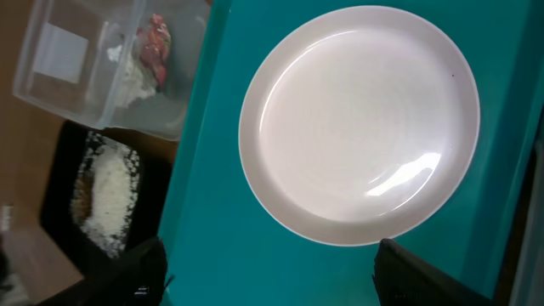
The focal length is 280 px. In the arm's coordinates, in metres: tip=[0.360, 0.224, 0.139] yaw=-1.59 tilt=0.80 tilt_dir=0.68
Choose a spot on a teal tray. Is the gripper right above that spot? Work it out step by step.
Teal tray: pixel (242, 263)
Where the gripper would land: (369, 222)
Error right in the picture ≈ -0.128 m
Error up in the picture ≈ -0.047 m
Picture right, in the arm's axes = (cos(yaw), sin(yaw)) = (cos(-1.59), sin(-1.59)) = (-0.019, -1.000)
Picture up, in the arm's axes = (-sin(yaw), cos(yaw)) = (1.000, -0.019)
Move = error right × picture right + error up × picture up = -0.128 × (-0.019, -1.000) + (-0.047) × (1.000, -0.019) = (-0.045, 0.129) m
Goal = tip + move = (0.360, 0.224) + (-0.045, 0.129) = (0.315, 0.353) m
Distance to move = √((-0.045)² + 0.129²) = 0.137 m
Lined up (within 0.02 m)? 0.137 ≥ 0.02, so no
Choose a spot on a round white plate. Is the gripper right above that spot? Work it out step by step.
Round white plate: pixel (359, 118)
Where the gripper would land: (369, 222)
Error right in the picture ≈ -0.006 m
Error up in the picture ≈ 0.081 m
Picture right, in the arm's axes = (cos(yaw), sin(yaw)) = (cos(-1.59), sin(-1.59)) = (-0.019, -1.000)
Picture up, in the arm's axes = (-sin(yaw), cos(yaw)) = (1.000, -0.019)
Move = error right × picture right + error up × picture up = -0.006 × (-0.019, -1.000) + 0.081 × (1.000, -0.019) = (0.081, 0.004) m
Goal = tip + move = (0.360, 0.224) + (0.081, 0.004) = (0.441, 0.228) m
Distance to move = √(0.081² + 0.004²) = 0.081 m
Lined up (within 0.02 m)? 0.081 ≥ 0.02, so no
